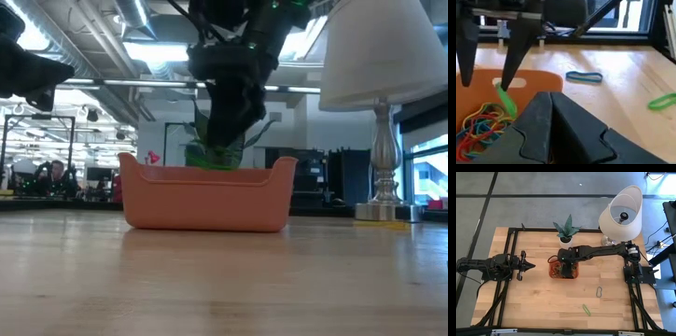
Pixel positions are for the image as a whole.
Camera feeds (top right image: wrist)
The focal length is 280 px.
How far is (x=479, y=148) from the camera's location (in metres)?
0.326

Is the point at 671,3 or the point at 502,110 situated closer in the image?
the point at 502,110

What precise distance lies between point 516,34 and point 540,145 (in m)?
0.219

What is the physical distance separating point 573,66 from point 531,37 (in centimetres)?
35.2

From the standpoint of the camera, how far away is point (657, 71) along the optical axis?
642 mm

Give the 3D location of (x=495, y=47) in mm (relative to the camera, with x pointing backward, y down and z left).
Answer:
(-698, -87, 180)

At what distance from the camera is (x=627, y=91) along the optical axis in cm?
54.3

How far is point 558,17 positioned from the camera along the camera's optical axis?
26.1 centimetres

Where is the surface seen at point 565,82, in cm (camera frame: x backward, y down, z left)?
(-55.5, 0.0, 0.2)

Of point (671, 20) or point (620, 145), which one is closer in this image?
point (620, 145)

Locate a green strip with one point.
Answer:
(506,102)

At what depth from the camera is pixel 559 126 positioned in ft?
0.294

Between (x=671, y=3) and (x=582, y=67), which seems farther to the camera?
(x=671, y=3)

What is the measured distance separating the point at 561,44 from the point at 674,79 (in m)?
0.291

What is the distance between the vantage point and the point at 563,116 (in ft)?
0.287

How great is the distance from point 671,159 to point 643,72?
0.270 m

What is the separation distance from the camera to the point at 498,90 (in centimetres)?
37.4

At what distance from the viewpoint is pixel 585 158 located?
0.069m
